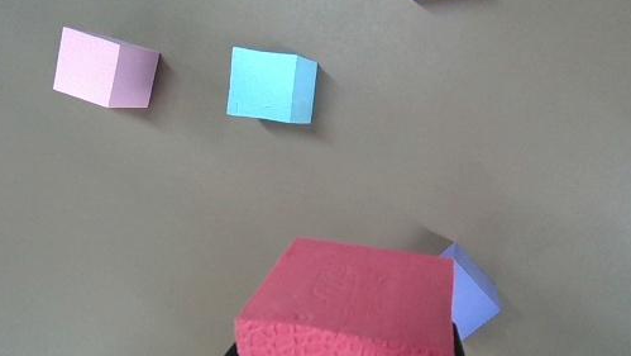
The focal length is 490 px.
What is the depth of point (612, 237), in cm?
45.4
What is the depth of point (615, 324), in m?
0.463
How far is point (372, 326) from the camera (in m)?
0.135
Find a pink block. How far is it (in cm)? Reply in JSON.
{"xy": [103, 71], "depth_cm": 44.8}
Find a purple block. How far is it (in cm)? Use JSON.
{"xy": [476, 299], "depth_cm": 42.0}
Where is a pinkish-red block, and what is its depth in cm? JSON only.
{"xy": [344, 332], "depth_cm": 13.1}
